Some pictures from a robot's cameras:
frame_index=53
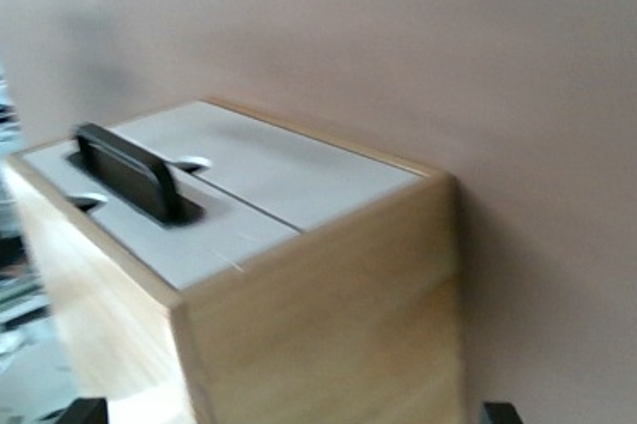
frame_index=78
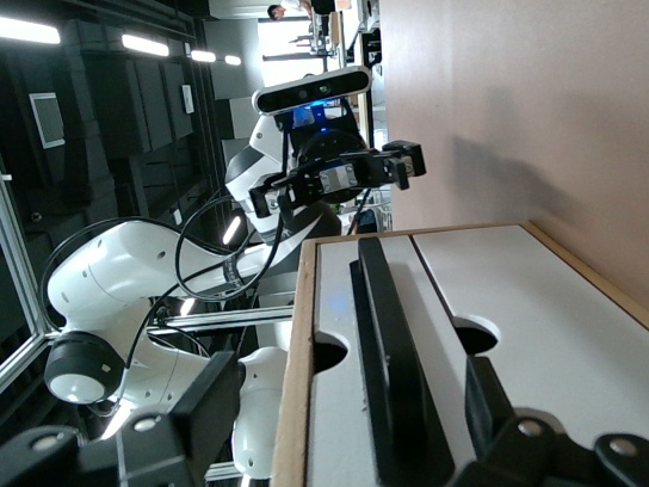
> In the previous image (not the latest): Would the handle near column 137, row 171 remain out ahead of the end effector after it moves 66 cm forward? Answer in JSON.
{"estimate": false}
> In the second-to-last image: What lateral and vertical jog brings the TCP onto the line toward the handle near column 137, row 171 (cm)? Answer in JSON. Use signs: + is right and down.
{"right_cm": -11.9, "down_cm": -3.3}
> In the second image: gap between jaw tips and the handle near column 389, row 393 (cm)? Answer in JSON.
{"estimate_cm": 1.5}
